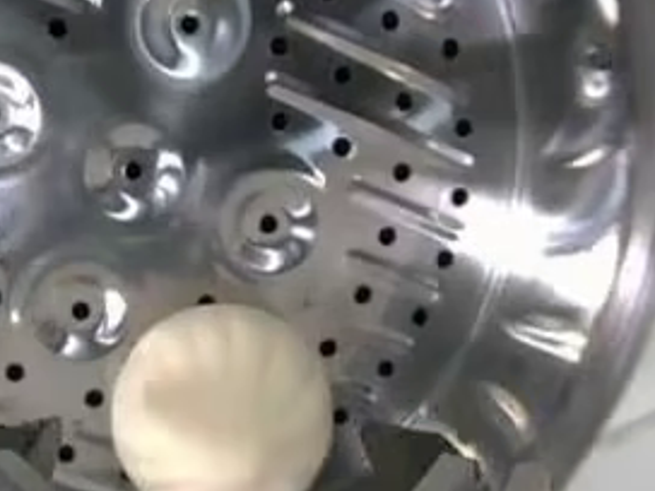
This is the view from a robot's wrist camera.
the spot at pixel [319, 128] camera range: 279 mm
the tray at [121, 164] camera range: 258 mm
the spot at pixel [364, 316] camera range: 297 mm
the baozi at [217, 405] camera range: 249 mm
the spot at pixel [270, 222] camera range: 280 mm
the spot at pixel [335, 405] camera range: 300 mm
